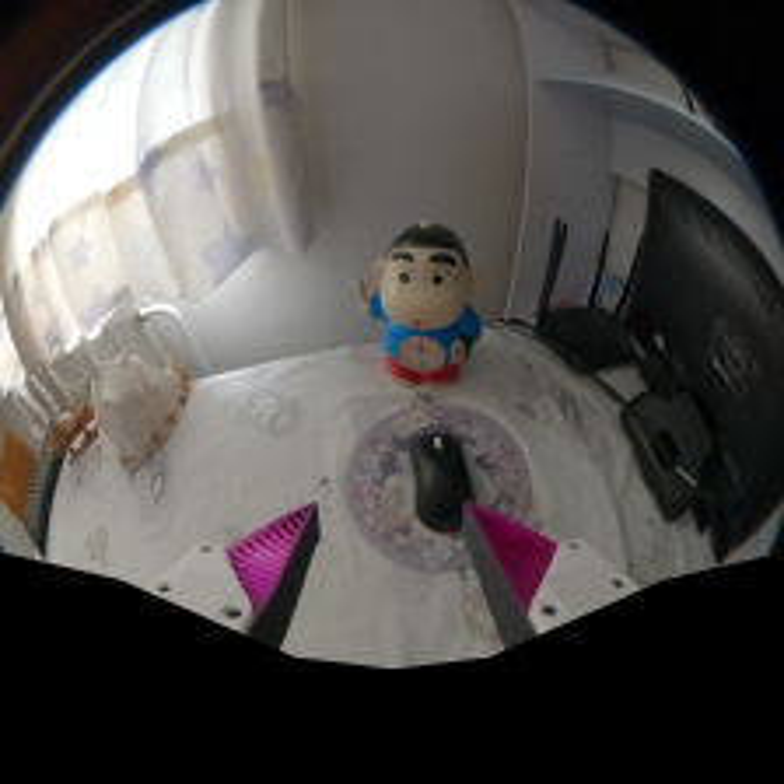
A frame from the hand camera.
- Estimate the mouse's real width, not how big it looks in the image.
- 6.2 centimetres
